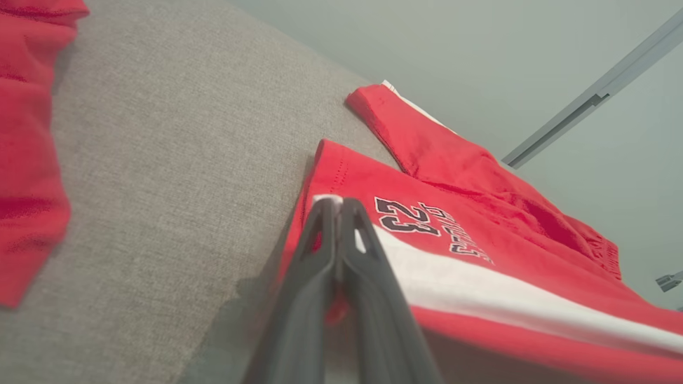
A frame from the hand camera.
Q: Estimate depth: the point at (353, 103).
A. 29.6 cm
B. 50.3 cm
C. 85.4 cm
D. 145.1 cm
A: A.
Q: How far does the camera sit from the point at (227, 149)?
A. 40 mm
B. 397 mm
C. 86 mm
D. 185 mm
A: D.
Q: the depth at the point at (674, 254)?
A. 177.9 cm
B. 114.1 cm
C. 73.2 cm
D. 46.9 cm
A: B.
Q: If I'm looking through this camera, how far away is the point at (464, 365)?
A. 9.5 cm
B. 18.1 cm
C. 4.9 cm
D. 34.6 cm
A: B.
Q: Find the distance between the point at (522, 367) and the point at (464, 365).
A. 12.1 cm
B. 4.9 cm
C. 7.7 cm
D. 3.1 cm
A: B.
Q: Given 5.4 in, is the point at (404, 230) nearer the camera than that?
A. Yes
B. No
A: B.
